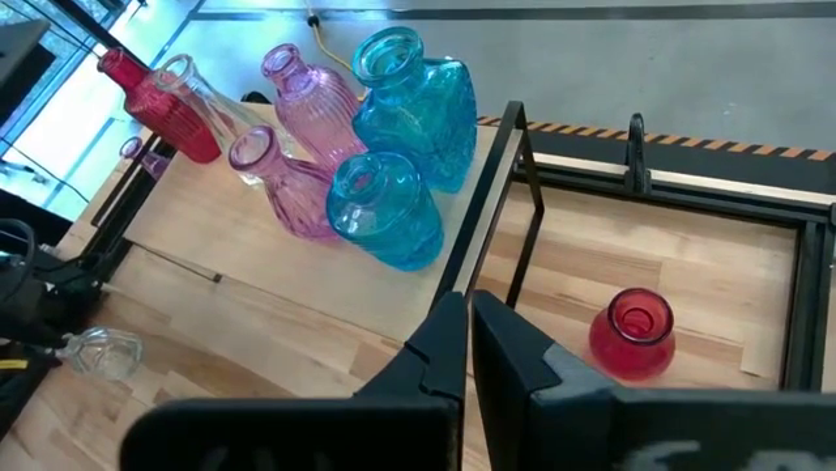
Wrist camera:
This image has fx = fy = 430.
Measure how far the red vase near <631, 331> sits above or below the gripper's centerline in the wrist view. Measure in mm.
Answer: Down by 124 mm
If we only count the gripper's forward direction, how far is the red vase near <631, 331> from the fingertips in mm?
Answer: 179 mm
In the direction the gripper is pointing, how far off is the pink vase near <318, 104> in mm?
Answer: 232 mm
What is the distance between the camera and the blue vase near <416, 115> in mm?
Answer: 270 mm
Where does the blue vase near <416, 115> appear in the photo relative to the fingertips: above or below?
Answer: Above
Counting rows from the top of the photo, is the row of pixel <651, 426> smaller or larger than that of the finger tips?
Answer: Larger
